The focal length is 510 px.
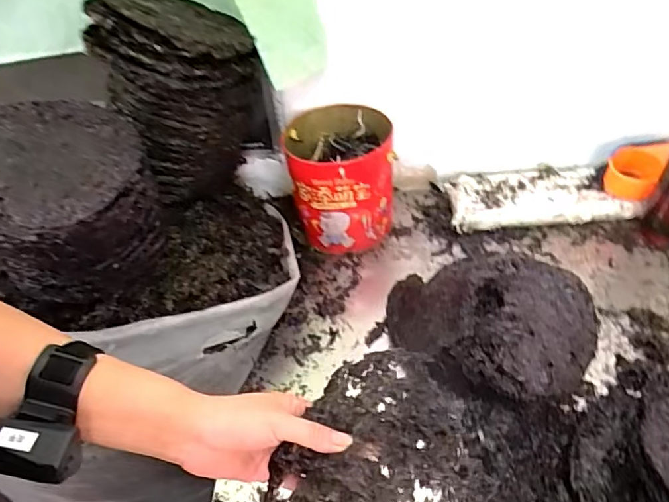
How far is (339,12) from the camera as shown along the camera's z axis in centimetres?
84.4

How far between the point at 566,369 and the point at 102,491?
2.142 ft

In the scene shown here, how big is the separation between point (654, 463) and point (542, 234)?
430 mm

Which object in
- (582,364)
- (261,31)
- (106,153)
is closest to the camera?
(106,153)

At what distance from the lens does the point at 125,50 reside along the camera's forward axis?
2.074 ft

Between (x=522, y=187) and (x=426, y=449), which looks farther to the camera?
(x=522, y=187)

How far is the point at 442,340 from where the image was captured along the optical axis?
0.628 meters

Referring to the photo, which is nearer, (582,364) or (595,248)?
(582,364)

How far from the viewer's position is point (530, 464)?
584 mm

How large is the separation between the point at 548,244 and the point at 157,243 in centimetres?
61.1

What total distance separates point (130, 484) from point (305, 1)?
70.3 centimetres

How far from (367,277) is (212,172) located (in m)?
0.294

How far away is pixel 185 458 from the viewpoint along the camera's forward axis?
36.0 centimetres

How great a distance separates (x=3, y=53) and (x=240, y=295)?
0.538 metres

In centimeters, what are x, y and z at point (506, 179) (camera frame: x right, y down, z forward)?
(30.2, -12.5, 89.8)

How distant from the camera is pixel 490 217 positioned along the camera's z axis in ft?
2.807

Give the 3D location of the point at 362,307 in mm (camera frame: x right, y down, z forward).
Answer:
(43, 87, 770)

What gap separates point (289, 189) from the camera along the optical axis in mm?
950

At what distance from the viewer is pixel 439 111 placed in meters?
0.922

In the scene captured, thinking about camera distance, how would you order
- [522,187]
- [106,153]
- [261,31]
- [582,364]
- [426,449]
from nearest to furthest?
[426,449] < [106,153] < [582,364] < [261,31] < [522,187]

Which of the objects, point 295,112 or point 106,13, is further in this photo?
point 295,112

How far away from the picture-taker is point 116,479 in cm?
68.2

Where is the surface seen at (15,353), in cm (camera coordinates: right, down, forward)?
(-22.2, 7.1, 35.0)
